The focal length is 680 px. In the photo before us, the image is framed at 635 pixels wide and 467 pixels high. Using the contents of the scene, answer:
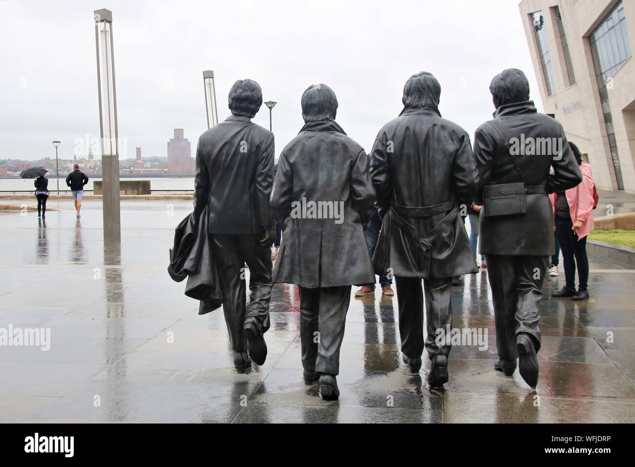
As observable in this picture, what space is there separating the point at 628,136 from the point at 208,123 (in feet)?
76.5

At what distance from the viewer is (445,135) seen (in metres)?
4.81

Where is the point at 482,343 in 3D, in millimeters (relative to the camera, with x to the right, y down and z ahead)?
(1478, 983, 6066)

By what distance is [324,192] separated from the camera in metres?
4.70

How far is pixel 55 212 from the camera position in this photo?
25281 mm

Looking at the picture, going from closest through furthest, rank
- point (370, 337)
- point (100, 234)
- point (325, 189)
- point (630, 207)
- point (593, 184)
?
point (325, 189) → point (370, 337) → point (593, 184) → point (100, 234) → point (630, 207)

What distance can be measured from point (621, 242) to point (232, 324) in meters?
10.4

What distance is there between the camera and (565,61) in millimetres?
45438

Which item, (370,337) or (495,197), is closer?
(495,197)

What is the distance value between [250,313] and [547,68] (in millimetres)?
50927

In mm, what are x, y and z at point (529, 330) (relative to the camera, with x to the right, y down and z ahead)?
(1453, 664, 4633)

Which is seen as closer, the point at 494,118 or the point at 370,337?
the point at 494,118

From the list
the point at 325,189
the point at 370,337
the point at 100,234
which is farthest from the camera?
the point at 100,234

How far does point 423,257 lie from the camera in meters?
4.84

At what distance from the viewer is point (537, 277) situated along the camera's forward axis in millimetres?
5004

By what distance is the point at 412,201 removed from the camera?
193 inches

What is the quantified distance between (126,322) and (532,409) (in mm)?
4209

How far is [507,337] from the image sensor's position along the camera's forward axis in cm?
506

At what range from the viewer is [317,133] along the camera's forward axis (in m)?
4.77

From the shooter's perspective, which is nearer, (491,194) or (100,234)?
(491,194)

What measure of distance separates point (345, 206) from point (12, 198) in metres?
38.3

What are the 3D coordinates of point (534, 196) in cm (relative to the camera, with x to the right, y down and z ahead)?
(159, -27, 496)

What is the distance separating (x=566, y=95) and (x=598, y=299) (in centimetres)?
4077
